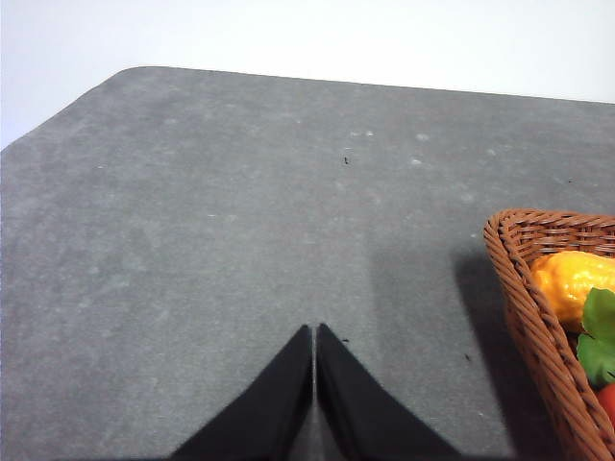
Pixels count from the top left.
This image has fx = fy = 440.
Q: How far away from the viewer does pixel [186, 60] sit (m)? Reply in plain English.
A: The camera is separated from pixel [186, 60] by 0.70 metres.
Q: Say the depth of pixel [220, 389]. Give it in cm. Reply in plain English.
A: Relative to the camera, pixel [220, 389] sits at a depth of 24 centimetres.
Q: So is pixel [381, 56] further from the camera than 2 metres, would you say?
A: no
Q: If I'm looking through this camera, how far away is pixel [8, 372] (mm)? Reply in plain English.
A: In this image, the depth of pixel [8, 372] is roughly 239 millimetres.
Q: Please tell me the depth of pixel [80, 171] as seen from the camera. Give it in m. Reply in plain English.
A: Relative to the camera, pixel [80, 171] sits at a depth of 0.42 metres.
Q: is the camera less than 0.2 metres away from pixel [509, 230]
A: no
